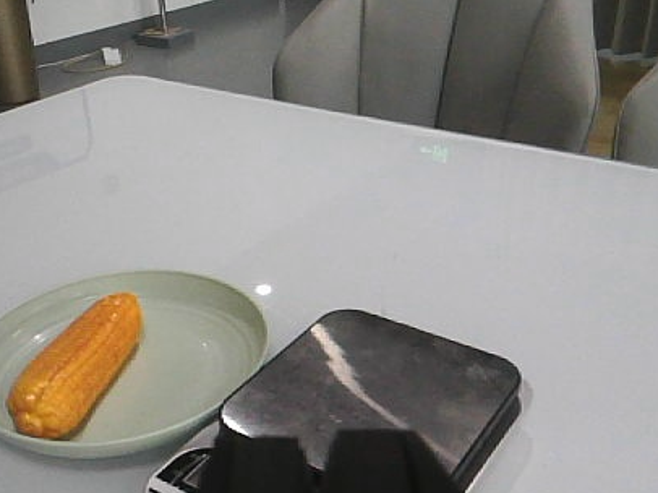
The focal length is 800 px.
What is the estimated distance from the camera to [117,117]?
1.025 m

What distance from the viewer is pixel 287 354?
0.488 meters

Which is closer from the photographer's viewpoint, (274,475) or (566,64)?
(274,475)

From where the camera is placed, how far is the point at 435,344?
0.498 meters

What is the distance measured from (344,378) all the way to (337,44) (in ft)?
2.851

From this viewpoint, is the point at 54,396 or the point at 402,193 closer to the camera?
the point at 54,396

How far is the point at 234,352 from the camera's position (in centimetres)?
54.0

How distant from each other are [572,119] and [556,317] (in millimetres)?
532

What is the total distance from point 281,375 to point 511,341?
184 millimetres

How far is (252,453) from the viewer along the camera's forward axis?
0.345 ft

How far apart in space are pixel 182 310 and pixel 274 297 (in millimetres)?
75

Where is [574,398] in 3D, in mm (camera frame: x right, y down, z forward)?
(155, 96, 510)

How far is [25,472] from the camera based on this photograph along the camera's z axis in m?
0.454

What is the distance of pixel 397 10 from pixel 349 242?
647mm

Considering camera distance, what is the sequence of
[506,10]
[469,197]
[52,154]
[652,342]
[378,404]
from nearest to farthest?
[378,404] → [652,342] → [469,197] → [52,154] → [506,10]

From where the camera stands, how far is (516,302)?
613mm

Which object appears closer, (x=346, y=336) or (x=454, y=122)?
(x=346, y=336)

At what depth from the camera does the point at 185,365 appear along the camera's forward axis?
1.745 feet

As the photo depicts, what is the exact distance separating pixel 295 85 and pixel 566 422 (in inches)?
33.59

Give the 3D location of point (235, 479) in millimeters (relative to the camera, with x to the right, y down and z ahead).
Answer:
(-12, 29, 99)

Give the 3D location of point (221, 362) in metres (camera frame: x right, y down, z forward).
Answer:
(-0.073, 0.078, 0.534)

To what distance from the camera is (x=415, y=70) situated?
1.257 m

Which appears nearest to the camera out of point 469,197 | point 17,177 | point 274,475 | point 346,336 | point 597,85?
point 274,475
